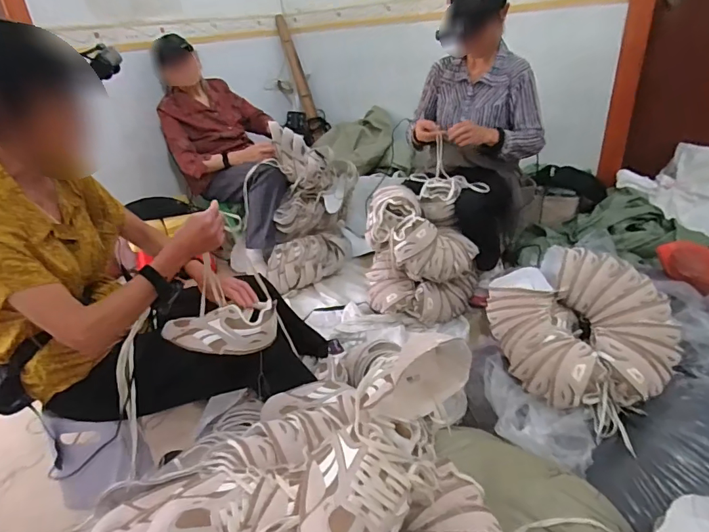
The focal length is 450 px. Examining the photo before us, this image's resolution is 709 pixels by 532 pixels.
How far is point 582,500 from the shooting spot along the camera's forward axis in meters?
0.735

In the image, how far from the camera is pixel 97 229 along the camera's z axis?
944mm

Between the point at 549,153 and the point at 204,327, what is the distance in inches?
62.45

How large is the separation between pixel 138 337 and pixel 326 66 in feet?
6.129

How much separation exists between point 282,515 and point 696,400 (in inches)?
34.36

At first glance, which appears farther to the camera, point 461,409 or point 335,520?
point 461,409

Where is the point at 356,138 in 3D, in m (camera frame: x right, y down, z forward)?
(0.005, -0.609, 2.175)

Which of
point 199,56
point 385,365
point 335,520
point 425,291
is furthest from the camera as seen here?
point 199,56

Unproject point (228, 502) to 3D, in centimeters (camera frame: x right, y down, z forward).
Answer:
(-15.3, 28.6, 54.0)

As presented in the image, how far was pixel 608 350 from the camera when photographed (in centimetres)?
99.4

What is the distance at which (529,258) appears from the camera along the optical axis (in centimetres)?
165.2

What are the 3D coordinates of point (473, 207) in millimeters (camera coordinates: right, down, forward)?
(362, -179, 1406)

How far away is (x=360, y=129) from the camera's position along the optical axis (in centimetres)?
216.1

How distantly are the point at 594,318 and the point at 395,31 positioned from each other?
1.642 meters

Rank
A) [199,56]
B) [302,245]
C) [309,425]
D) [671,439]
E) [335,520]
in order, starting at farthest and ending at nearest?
[199,56], [302,245], [671,439], [309,425], [335,520]

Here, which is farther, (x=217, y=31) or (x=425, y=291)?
(x=217, y=31)

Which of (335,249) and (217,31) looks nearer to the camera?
(335,249)

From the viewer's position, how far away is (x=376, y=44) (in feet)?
7.236

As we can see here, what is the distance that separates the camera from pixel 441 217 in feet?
4.715

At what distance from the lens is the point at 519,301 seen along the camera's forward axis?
1.163 m

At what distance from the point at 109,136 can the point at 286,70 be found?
3.358 ft

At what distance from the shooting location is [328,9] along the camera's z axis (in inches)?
85.04

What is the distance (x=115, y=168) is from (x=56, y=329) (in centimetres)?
120.7
